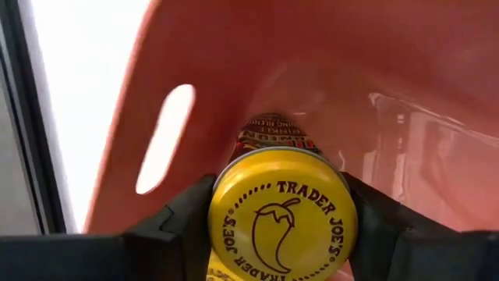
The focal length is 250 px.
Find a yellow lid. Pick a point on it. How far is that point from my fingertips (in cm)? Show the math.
Where the fingertips would meet: at (274, 186), depth ≈ 11.0 cm
Yellow lid: at (283, 214), depth ≈ 7.7 cm
Ahead = object depth - fingertip depth = 7.7 - 11.0 = -3.3 cm
Right of the fingertips ≈ 0.0 cm
Down from the fingertips ≈ 0.3 cm
Straight-line distance = √(ahead² + right² + down²) = √((-3.3)² + 0.0² + 0.3²) = 3.3 cm
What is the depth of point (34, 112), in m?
0.26
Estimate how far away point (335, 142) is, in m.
0.18
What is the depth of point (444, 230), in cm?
6.0
